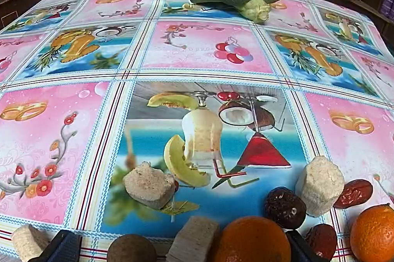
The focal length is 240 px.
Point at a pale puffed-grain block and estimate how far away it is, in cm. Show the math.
Location: (192, 248)
Opposite edges: (174, 237), (209, 253)
Size in pixels = sqrt((209 - 174)^2 + (253 - 237)^2) = 38 px
True size ≈ 1.5 cm
Depth = focal length * true size / size in pixels = 240 * 1.5 / 38 = 9.5 cm
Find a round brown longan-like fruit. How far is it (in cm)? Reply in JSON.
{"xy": [132, 259], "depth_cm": 9.0}
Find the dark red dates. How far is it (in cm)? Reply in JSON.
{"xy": [285, 208], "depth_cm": 11.0}
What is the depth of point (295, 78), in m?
0.20
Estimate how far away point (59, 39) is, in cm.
26.0
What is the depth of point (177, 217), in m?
0.12
